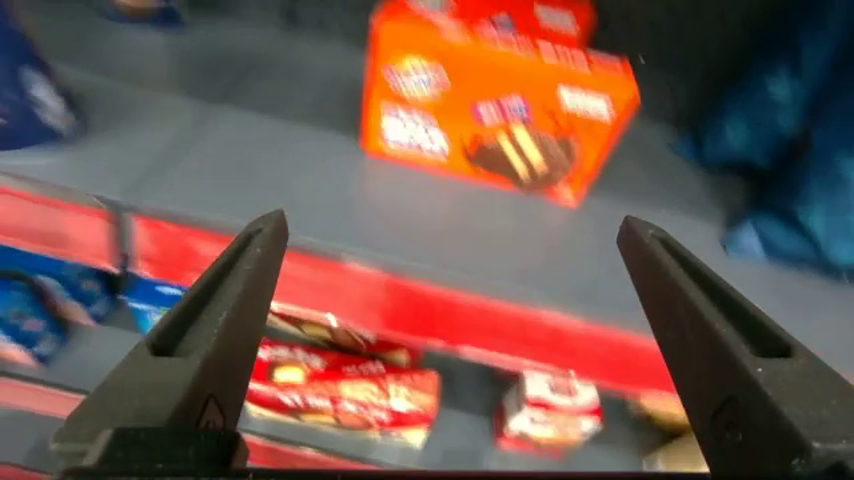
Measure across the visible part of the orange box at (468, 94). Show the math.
True span: about 18.4 cm
Endpoints: (366, 86), (636, 108)
Span in the image = sqrt((636 - 366)^2 + (108 - 86)^2) = 271 px
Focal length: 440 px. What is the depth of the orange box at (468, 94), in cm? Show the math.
Distance = focal length * true span / span in the image = 440 * 18.4 / 271 = 29.9 cm
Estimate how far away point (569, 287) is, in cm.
29.0
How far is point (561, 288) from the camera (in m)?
0.289
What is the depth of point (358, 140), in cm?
36.2
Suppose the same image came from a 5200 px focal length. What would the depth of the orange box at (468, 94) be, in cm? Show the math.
Distance = focal length * true span / span in the image = 5200 * 18.4 / 271 = 353.1 cm
